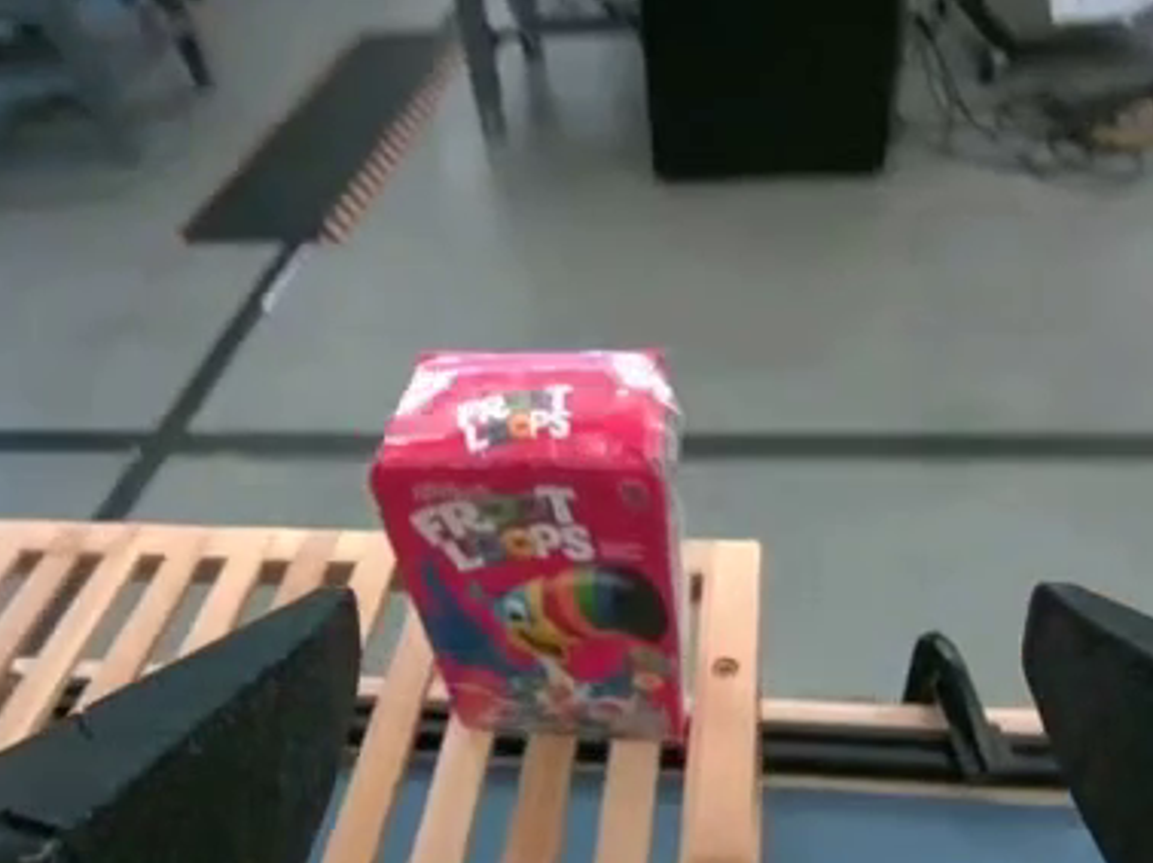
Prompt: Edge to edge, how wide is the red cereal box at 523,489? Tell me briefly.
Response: Somewhere near 0.076 metres.

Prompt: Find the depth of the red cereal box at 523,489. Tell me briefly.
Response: About 0.245 metres from the camera.

